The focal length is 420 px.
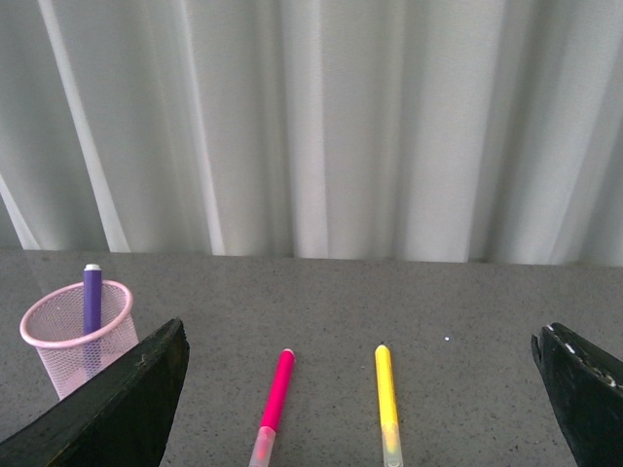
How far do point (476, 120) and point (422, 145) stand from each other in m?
0.075

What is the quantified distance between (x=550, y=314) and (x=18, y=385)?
2.022 feet

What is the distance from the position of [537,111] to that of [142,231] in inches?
23.59

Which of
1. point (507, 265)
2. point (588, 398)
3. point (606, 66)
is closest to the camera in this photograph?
point (588, 398)

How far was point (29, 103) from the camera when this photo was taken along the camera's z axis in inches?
22.91

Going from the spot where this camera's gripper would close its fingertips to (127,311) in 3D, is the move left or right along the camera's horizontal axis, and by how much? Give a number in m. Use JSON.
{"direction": "left", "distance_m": 0.173}

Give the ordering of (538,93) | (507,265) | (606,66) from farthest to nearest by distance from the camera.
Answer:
1. (507,265)
2. (538,93)
3. (606,66)

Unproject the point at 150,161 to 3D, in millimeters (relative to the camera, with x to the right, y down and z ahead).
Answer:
(-239, -108, 617)

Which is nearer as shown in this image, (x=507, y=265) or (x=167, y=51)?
(x=167, y=51)

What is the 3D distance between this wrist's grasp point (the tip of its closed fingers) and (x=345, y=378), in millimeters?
350

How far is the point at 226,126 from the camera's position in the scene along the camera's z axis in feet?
1.773

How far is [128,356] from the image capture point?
8.3 centimetres

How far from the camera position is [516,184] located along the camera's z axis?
1.927 feet

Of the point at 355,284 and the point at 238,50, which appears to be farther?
the point at 355,284

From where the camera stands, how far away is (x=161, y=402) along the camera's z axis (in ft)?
0.283

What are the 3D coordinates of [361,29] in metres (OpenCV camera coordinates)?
(0.060, -0.242, 0.487)

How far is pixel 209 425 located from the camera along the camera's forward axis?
1.250ft

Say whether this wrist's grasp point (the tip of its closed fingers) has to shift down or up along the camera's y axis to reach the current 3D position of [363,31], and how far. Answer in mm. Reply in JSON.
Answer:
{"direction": "up", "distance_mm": 264}

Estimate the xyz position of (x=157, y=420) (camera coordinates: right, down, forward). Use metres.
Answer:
(-0.032, 0.039, 0.085)

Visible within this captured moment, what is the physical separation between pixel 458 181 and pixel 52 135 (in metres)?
0.593

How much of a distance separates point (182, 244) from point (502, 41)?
549mm

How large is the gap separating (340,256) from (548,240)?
30.6 cm

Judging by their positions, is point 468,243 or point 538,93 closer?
point 538,93

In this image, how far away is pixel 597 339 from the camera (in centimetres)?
46.3

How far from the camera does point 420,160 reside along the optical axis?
563 millimetres

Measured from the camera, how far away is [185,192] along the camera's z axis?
0.649 meters

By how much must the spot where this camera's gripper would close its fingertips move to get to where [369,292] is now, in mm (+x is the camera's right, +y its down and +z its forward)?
(68, 56, 459)
